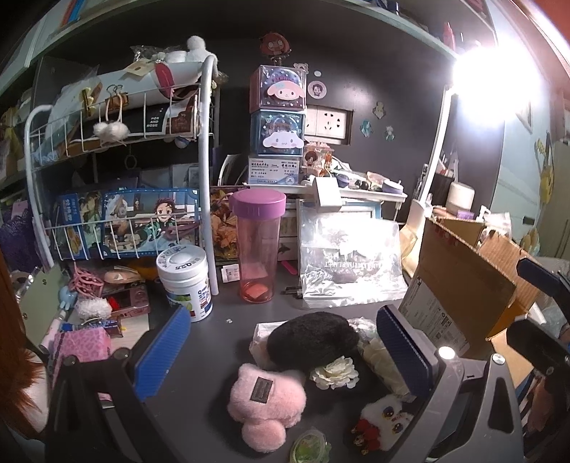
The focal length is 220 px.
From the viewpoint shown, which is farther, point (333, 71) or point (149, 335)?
point (333, 71)

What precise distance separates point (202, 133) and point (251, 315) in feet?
0.861

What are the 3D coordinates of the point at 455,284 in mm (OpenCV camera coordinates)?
(186, 55, 182)

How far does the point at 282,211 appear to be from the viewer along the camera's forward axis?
28.5cm

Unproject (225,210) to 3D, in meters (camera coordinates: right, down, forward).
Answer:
(-0.108, -0.038, 0.388)

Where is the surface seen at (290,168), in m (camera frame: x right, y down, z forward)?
(0.011, -0.116, 0.394)

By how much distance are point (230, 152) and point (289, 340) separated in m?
0.433

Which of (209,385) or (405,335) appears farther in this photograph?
(209,385)

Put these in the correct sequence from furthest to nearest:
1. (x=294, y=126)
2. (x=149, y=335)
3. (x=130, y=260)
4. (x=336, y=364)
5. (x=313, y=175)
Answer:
(x=313, y=175) > (x=294, y=126) > (x=130, y=260) > (x=336, y=364) > (x=149, y=335)

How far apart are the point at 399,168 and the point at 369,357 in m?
0.573

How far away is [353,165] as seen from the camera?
0.577 metres

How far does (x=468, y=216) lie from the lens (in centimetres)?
49.7

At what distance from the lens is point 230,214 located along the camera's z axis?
39.3cm

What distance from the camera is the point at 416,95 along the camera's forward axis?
50.2cm

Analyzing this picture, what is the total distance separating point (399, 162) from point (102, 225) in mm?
751

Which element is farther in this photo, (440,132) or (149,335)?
(440,132)

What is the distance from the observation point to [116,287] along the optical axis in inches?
11.14

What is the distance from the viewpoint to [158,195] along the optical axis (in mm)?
317

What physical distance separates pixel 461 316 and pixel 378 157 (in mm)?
515

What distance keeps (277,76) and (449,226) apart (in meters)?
0.368

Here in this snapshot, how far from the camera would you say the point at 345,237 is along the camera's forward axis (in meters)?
0.394

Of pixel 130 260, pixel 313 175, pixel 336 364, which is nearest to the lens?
pixel 336 364

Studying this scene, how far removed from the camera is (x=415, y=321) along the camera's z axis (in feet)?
0.814
